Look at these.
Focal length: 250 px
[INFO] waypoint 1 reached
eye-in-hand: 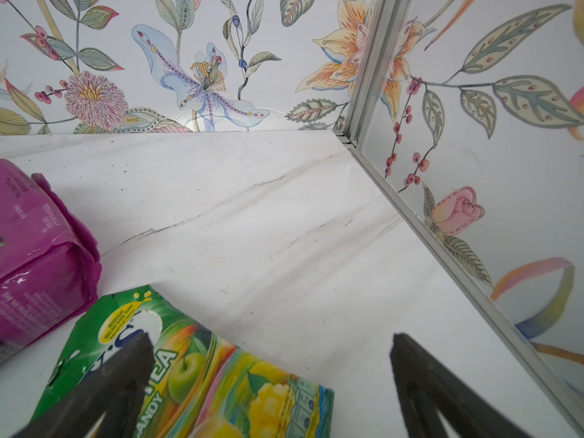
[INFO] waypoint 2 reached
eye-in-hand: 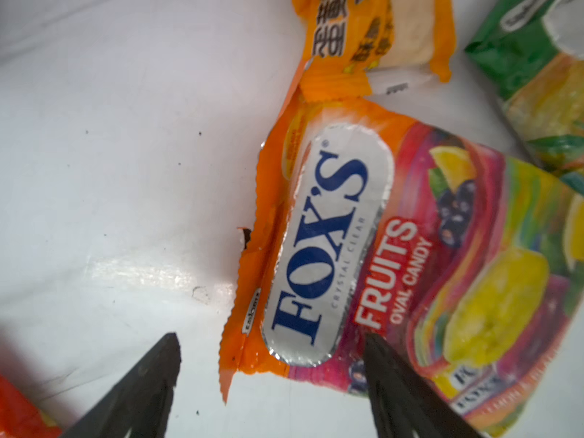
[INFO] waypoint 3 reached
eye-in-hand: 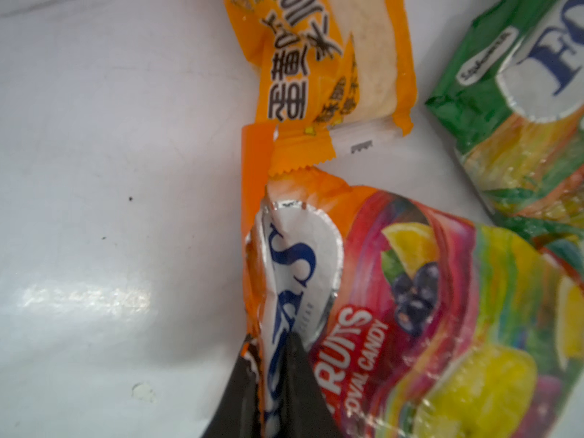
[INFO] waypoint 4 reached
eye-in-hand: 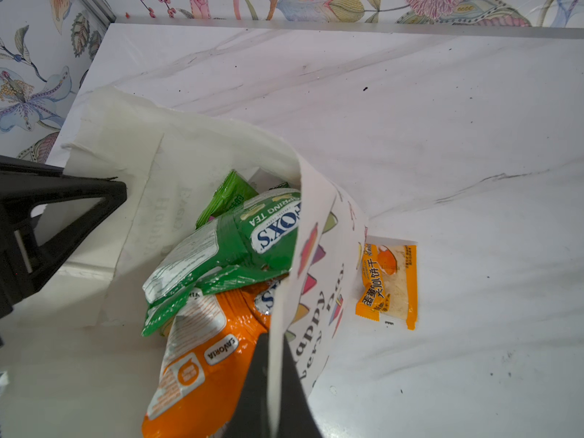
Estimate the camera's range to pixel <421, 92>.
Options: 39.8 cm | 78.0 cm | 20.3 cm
39.8 cm
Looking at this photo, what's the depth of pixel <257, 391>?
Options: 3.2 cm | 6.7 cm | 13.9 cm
6.7 cm
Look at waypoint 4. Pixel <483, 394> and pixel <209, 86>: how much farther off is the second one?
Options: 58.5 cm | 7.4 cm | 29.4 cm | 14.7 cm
14.7 cm
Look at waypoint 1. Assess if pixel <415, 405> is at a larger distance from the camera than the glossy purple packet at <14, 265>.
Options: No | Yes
No
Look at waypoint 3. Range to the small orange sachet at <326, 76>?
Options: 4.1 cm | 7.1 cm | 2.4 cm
7.1 cm
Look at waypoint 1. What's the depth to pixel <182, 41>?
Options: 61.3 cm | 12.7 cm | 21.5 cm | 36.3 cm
36.3 cm
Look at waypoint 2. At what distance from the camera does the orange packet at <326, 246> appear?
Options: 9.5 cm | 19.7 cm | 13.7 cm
9.5 cm
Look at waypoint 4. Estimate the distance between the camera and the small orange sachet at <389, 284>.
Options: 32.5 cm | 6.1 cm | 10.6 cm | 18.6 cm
32.5 cm
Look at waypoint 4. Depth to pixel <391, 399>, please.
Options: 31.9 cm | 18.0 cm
31.9 cm
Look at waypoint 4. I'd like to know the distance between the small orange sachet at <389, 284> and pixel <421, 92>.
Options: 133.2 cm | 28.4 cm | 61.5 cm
28.4 cm
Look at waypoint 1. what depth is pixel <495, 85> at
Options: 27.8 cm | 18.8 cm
27.8 cm
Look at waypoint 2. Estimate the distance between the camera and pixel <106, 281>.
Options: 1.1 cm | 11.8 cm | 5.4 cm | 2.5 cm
11.8 cm
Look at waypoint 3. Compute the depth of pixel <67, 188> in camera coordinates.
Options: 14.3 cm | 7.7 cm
7.7 cm
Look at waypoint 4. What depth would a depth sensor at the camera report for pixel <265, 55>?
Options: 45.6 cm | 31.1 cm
45.6 cm
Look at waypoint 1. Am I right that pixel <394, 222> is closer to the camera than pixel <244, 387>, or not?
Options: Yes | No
No
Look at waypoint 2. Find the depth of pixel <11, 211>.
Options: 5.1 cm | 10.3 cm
10.3 cm
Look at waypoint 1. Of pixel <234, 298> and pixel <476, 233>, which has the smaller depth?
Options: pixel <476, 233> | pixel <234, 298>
pixel <234, 298>
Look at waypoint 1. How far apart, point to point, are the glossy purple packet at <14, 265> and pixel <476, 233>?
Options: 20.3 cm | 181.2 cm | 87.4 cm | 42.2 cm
42.2 cm
